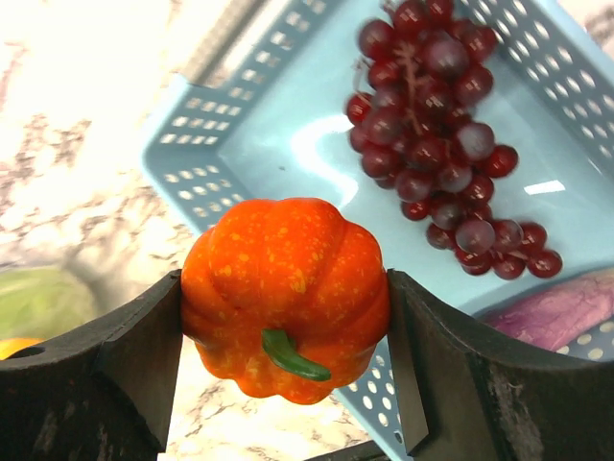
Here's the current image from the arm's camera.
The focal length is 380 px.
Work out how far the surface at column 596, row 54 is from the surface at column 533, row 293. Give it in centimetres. ~15.1 centimetres
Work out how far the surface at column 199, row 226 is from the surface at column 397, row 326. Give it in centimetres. ~15.5 centimetres
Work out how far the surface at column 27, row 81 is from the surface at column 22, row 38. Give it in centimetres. ~3.6 centimetres
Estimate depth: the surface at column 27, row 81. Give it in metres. Around 0.353 metres.
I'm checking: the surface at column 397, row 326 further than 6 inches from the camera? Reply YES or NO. NO
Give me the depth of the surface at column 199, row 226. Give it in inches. That's 9.3 inches.
